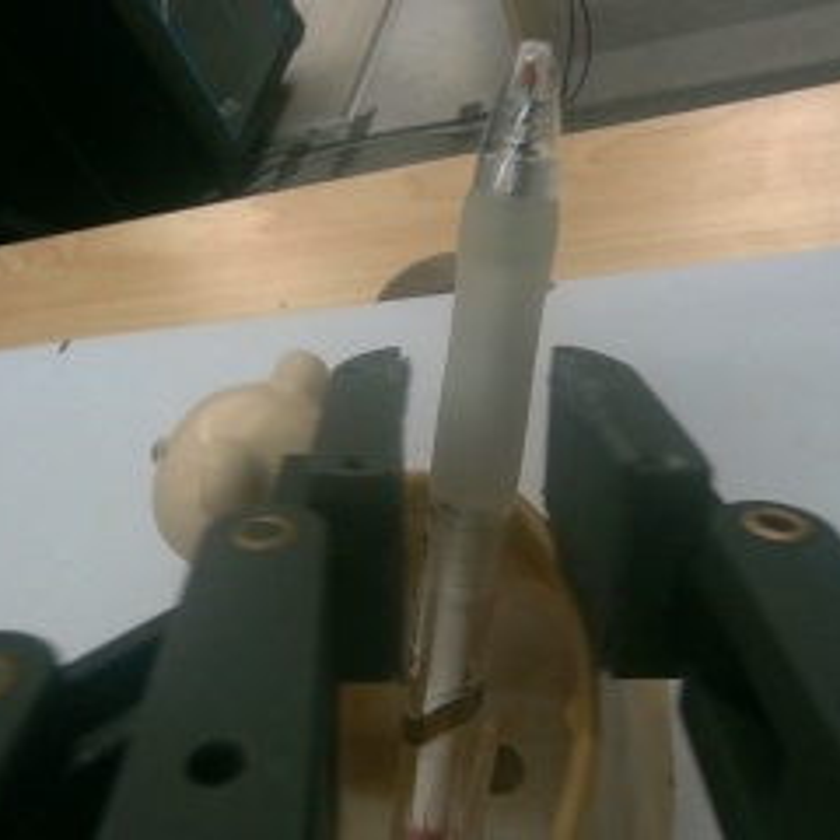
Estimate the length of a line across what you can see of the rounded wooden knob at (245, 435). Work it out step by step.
Actual size ≈ 3.0 cm
Edge pixels: (159, 522), (320, 361)
Apparent size = √((320 - 159)² + (522 - 361)²) = 228 px
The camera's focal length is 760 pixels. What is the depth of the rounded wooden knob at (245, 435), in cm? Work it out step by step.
Distance = focal length · actual size / apparent size = 760 · 3.0 / 228 = 10.0 cm
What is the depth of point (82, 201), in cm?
135.3
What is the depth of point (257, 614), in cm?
6.3
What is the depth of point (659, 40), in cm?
134.2
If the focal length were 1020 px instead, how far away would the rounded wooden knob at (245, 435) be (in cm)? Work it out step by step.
Distance = focal length · actual size / apparent size = 1020 · 3.0 / 228 = 13.4 cm
